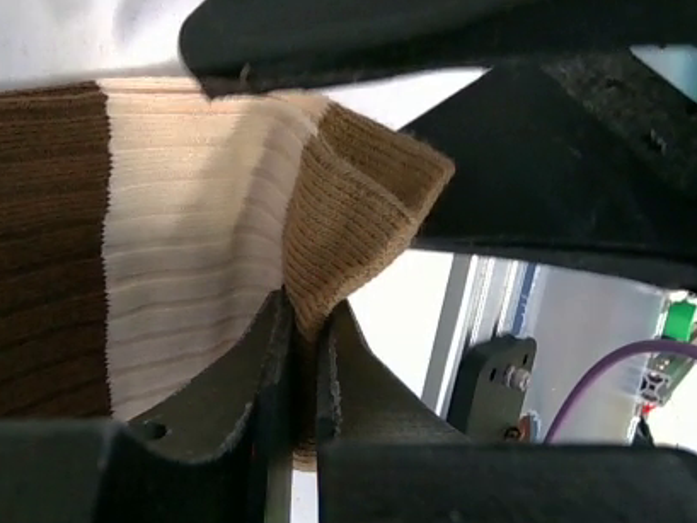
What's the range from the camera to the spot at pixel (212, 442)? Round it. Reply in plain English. About 3 in from the camera.
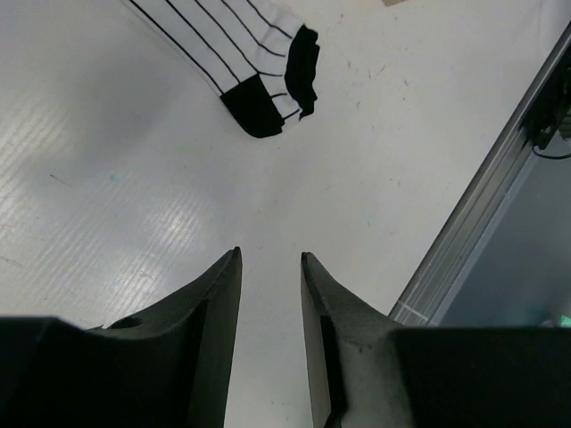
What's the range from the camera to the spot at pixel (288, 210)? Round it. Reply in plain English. About 13 in from the camera.
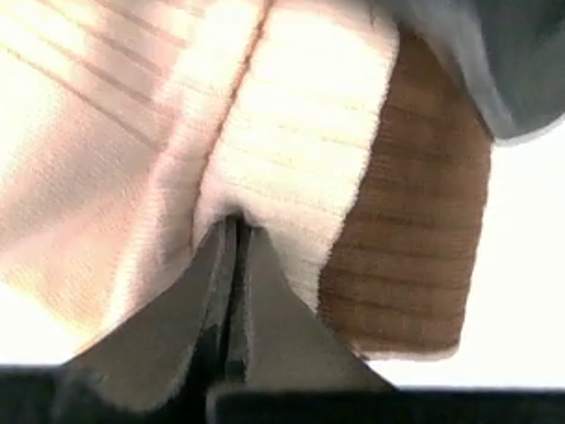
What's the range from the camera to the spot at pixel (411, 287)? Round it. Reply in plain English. About 6 in from the camera.
